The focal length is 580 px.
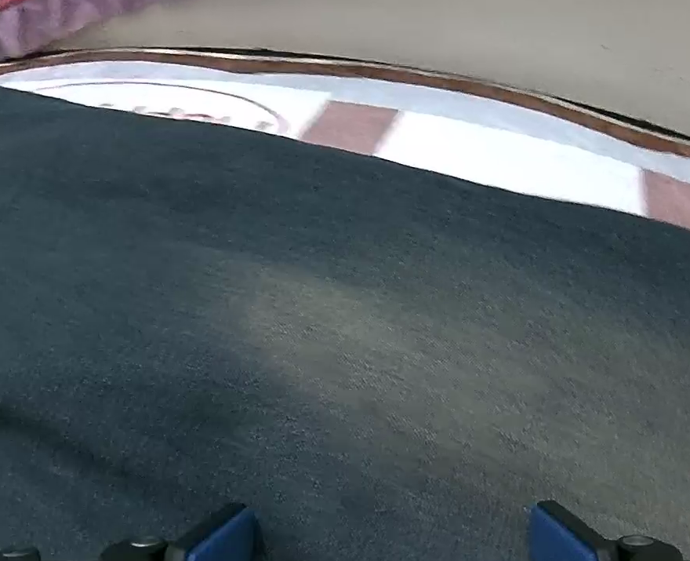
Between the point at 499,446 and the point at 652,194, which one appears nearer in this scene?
the point at 499,446

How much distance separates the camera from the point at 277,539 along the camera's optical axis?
5.48 inches

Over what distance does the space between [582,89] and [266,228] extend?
22.7cm

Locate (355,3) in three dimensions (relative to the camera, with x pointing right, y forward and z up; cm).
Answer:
(0.4, 33.5, 17.3)

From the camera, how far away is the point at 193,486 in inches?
5.77

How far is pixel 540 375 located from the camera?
0.165 m

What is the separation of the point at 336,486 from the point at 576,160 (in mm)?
223

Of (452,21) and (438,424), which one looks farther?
(452,21)

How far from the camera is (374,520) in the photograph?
5.52 inches

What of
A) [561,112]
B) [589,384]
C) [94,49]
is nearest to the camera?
[589,384]

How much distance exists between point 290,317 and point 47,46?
40.4 cm

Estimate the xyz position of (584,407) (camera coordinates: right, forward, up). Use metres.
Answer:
(0.070, 0.158, -0.036)

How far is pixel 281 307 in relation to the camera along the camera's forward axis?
7.25 inches

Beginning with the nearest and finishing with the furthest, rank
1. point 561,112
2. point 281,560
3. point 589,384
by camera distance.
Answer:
point 281,560 → point 589,384 → point 561,112

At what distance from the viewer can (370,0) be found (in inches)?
13.03

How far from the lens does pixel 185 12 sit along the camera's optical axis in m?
0.375

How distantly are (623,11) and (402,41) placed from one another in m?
0.135

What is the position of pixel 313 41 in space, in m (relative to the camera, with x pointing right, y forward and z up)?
(-0.023, 0.366, 0.159)

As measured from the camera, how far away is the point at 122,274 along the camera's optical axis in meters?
0.191

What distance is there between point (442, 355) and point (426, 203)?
6.5 cm

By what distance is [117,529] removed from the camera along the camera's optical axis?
133mm

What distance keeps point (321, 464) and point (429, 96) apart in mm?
247

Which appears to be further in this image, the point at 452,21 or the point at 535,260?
the point at 452,21
